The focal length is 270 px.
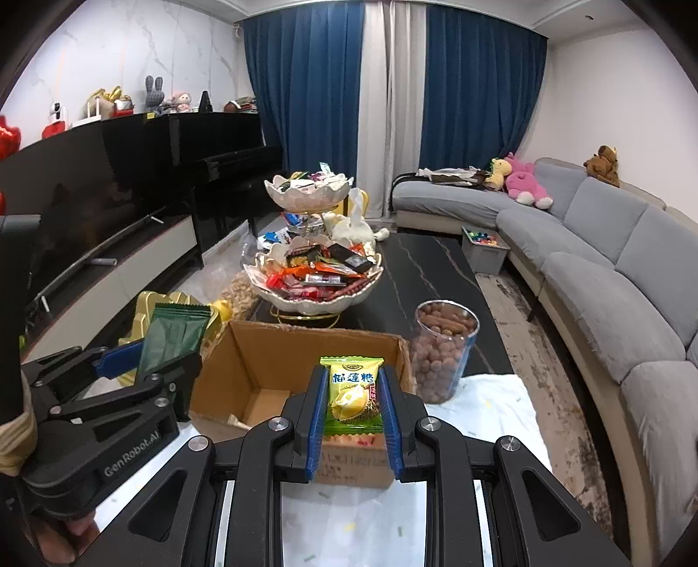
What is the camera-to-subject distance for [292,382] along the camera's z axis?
15.40 inches

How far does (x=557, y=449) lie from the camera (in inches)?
24.57

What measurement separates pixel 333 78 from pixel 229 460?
106.50 inches

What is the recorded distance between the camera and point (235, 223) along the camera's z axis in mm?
2093

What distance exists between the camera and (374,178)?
2.345m

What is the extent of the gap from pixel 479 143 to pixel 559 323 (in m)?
2.004

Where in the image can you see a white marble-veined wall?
(109, 52)

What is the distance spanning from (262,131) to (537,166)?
9.162 feet

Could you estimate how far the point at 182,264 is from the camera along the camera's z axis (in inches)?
56.87

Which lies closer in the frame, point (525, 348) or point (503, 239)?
point (525, 348)

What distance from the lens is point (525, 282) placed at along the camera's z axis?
142.0cm

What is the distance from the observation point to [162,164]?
1266mm

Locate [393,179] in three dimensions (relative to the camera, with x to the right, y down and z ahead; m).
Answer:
(0.385, -1.141, 2.358)

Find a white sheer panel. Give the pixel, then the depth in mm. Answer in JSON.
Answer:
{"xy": [390, 109], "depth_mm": 1981}

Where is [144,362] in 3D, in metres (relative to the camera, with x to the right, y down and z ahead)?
(-0.145, 0.043, 0.141)

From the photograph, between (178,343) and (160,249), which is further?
(160,249)

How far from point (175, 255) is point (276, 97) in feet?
6.020

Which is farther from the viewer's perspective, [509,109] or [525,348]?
[509,109]

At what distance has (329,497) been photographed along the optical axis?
0.279 metres

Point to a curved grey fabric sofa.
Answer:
(610,262)

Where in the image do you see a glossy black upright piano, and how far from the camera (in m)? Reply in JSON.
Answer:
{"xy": [209, 148], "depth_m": 1.637}
